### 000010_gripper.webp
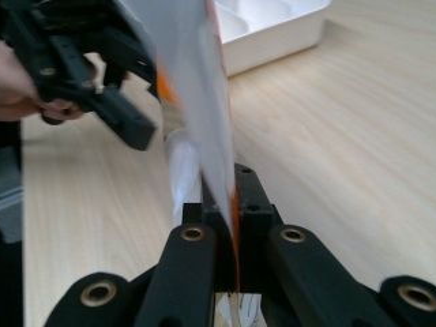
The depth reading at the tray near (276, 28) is 33.9 cm.
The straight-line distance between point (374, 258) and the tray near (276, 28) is 26.0 cm.
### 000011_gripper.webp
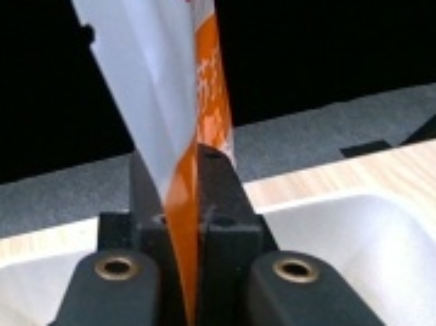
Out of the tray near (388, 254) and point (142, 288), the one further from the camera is the tray near (388, 254).
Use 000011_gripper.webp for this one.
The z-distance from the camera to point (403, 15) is 122.3 cm.
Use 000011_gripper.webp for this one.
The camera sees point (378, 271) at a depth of 33.1 cm.
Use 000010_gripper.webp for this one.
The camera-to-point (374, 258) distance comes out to 19.4 cm.
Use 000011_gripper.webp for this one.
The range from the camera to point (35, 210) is 124.2 cm.
